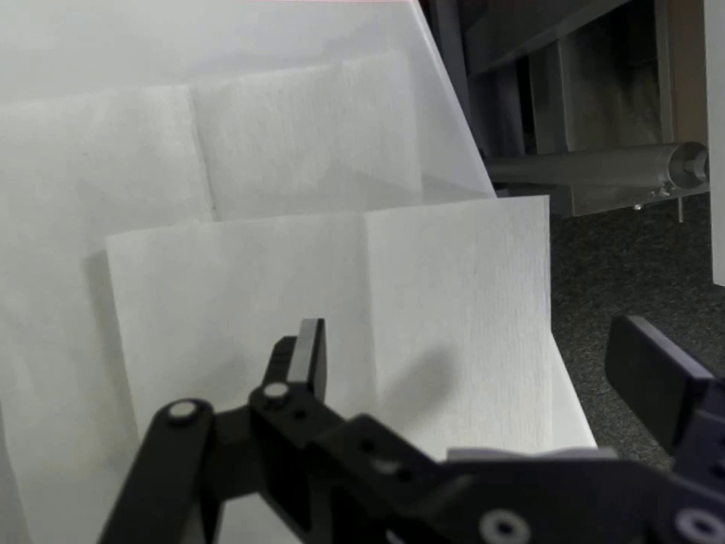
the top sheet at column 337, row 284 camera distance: 0.18 m
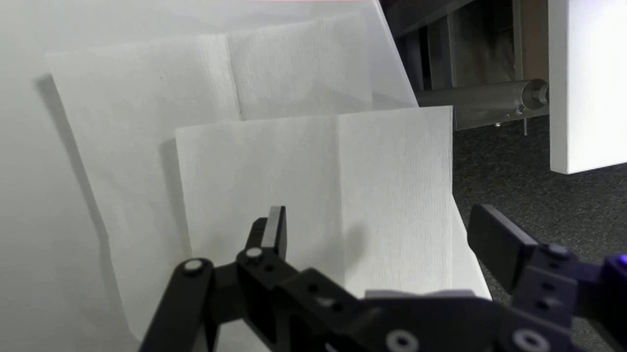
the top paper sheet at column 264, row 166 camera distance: 0.18 m
